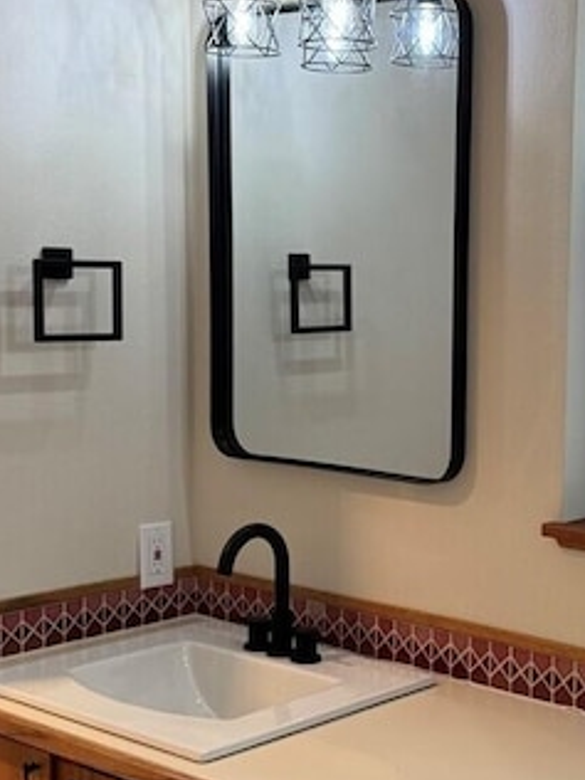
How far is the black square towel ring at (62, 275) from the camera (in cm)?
269.3
